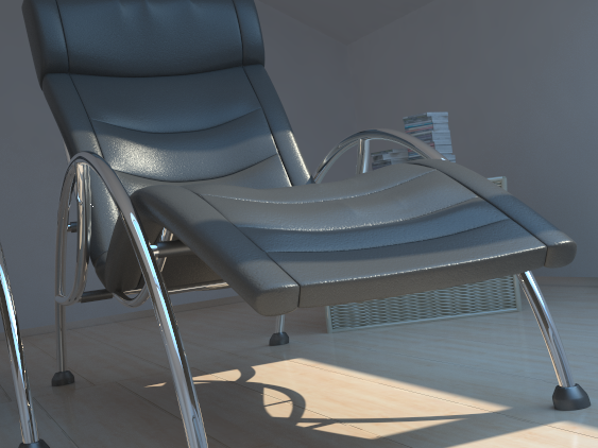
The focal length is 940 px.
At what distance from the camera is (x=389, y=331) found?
3400 mm

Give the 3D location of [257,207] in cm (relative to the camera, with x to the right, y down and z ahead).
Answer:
(-8, -3, 179)

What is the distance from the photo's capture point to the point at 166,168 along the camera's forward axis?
2813 mm

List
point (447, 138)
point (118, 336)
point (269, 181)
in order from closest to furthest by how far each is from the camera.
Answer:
point (269, 181), point (447, 138), point (118, 336)

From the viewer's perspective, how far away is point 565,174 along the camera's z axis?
4.07 meters

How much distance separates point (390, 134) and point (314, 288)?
3.35 ft

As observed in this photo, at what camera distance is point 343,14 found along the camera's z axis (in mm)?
5523

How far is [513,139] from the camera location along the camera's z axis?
4.41 m

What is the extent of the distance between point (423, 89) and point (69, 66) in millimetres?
2591

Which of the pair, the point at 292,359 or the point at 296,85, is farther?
the point at 296,85

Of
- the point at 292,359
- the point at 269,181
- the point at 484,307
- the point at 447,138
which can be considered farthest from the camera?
the point at 447,138

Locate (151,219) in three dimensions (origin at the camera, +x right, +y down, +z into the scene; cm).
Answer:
(-29, -1, 188)

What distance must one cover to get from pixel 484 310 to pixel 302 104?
2667 millimetres

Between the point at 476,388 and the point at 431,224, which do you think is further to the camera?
the point at 476,388

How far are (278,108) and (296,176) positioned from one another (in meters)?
0.29

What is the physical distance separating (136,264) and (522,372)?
0.98m

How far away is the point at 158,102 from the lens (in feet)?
9.80

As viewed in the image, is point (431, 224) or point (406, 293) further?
point (431, 224)

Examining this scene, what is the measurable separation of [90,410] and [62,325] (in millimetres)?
517

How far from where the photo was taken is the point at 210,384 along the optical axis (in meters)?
2.76

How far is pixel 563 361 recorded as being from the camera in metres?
1.87

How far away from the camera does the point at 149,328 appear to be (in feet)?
15.6

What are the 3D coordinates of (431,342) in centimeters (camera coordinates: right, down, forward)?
(43, 38, 300)
